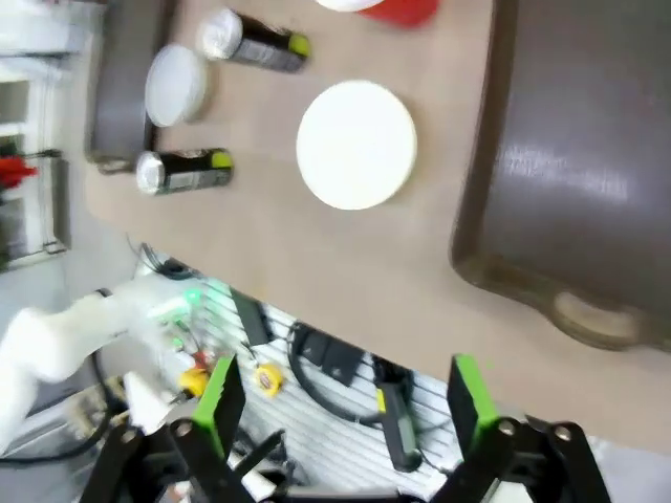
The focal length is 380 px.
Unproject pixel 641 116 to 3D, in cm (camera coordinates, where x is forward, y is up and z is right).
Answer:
(22.3, 11.6, 24.3)

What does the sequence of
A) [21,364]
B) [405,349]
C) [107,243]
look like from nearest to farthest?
1. [405,349]
2. [21,364]
3. [107,243]

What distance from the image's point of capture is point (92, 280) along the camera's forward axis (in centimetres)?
293.9

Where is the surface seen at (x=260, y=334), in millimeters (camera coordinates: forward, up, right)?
(703, -142, -152)

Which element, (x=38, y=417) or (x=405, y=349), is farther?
(x=38, y=417)

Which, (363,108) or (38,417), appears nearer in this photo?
(363,108)

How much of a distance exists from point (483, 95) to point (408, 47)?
0.101 metres

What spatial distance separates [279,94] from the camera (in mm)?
408

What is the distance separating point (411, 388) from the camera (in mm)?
572

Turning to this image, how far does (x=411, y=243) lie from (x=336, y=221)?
0.287 ft

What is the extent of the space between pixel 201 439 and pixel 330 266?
33.4cm

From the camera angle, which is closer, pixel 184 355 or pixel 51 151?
pixel 184 355

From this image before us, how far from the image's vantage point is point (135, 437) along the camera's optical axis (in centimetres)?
8.6

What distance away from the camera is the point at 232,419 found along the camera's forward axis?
0.121 meters

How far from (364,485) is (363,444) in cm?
12.1

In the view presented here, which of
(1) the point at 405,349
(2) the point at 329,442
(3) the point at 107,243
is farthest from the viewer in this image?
(3) the point at 107,243

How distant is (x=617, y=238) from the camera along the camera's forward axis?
0.847ft

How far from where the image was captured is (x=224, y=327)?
772 mm

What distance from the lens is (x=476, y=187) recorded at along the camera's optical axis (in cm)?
30.1

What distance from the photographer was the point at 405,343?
0.394m

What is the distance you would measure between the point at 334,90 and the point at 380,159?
7.6 centimetres

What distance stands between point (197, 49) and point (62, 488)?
3.683m

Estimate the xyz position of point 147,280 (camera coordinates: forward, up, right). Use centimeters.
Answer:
(78.0, -4.5, -43.5)
